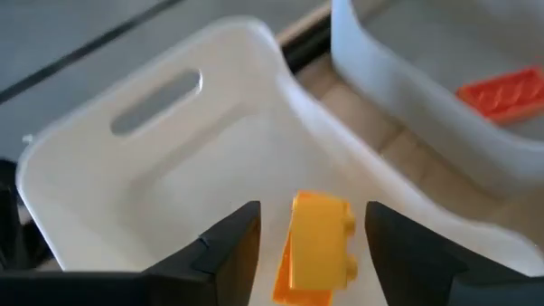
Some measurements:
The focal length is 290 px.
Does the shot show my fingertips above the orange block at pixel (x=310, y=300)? Yes.
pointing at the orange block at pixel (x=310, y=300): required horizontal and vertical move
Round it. Left 0 centimeters / down 6 centimeters.
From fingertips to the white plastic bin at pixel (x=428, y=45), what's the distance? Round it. 22 centimeters.
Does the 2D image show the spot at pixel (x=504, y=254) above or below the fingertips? Below.
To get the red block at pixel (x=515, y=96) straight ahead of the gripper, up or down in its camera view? Up.
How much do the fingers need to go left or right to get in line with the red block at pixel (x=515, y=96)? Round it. Right 15 centimeters.
